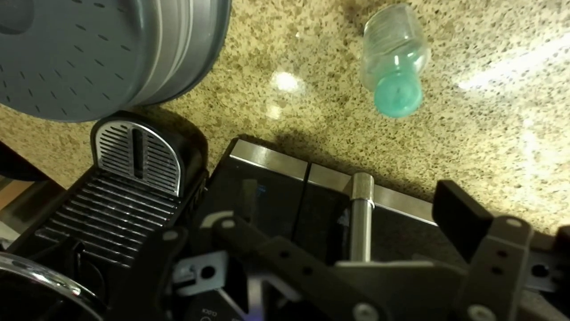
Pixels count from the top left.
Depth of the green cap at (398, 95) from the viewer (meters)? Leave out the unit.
0.158

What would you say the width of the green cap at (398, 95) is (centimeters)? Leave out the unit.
2.3

